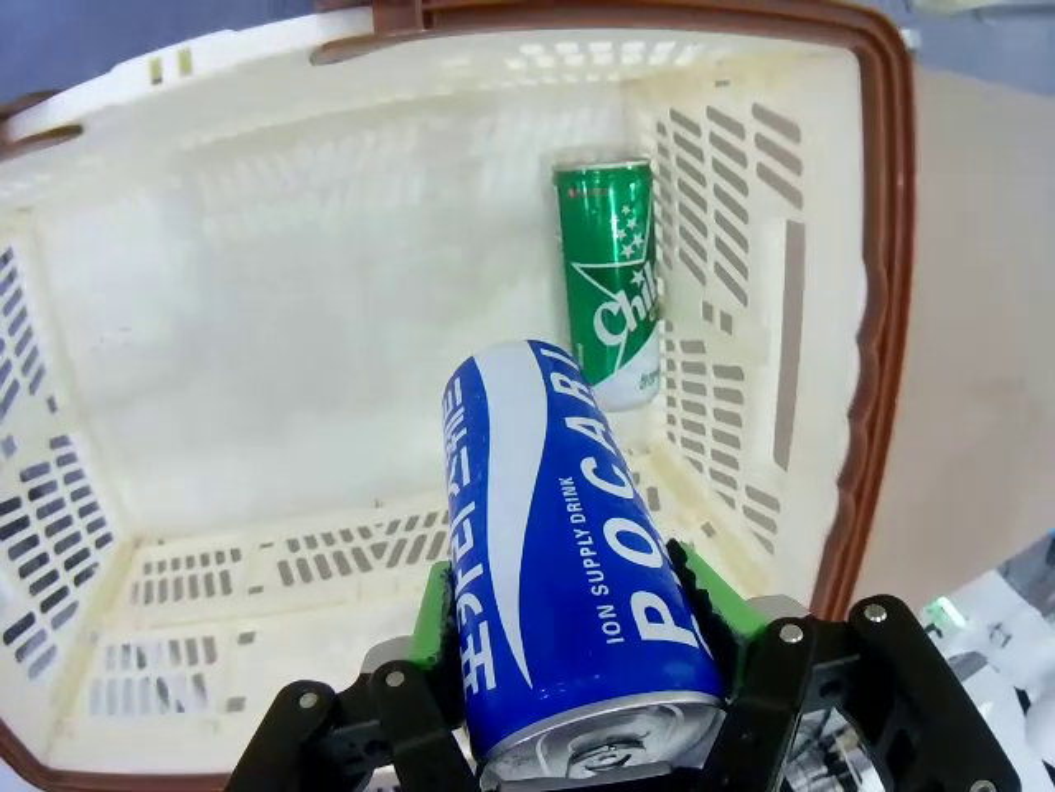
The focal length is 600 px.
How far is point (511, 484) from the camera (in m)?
0.131
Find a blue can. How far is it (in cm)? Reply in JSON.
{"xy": [561, 563], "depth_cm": 11.0}
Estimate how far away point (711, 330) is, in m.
0.275
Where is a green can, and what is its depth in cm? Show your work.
Location: (614, 281)
Endpoints: (602, 164), (624, 408)
Size in the image = sqrt((624 - 602)^2 + (408 - 164)^2) = 245 px
True size ≈ 12.9 cm
Distance = focal length * true size / size in the image = 600 * 12.9 / 245 = 31.6 cm
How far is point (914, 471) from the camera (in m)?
0.480
